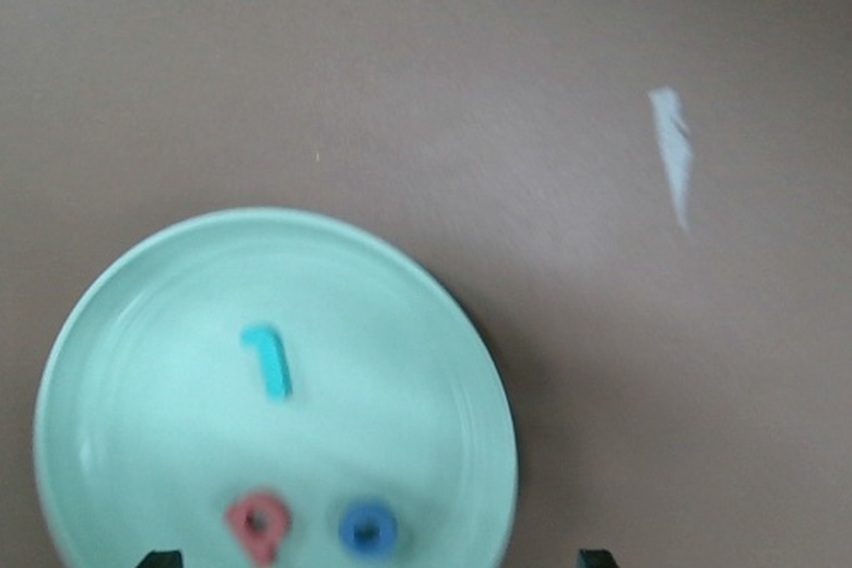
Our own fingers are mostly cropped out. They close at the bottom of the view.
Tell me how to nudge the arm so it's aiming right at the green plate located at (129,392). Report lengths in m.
left 0.117m, up 0.018m
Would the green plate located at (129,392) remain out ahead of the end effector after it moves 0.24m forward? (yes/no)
no
